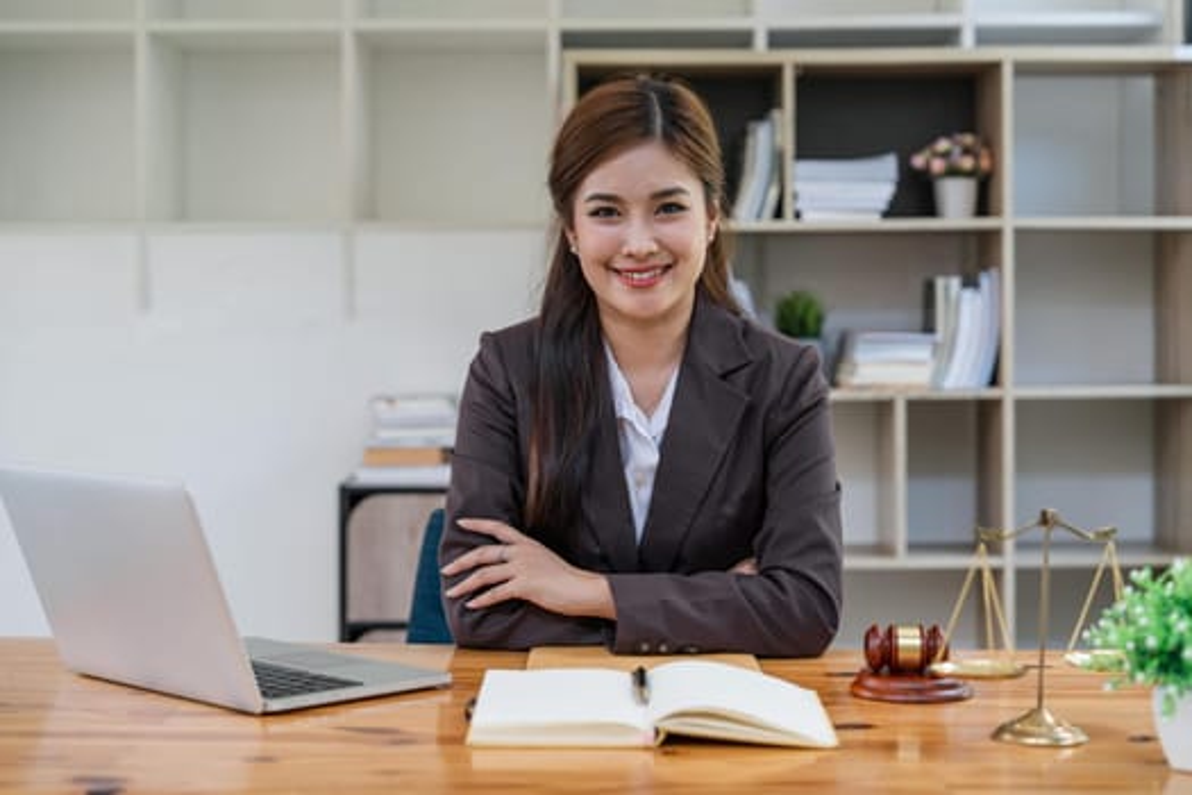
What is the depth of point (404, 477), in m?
4.035
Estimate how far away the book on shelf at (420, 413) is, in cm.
413.3
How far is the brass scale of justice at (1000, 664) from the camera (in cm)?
177.5
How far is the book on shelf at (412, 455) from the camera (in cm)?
408.6
